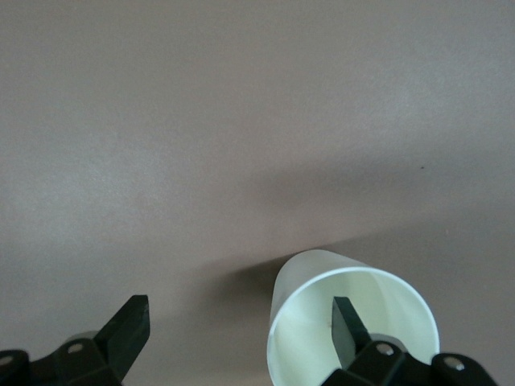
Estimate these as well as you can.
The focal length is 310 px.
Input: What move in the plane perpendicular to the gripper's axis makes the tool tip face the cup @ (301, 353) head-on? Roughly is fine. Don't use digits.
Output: Right four centimetres and down four centimetres.
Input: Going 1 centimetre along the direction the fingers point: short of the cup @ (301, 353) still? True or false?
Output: True.
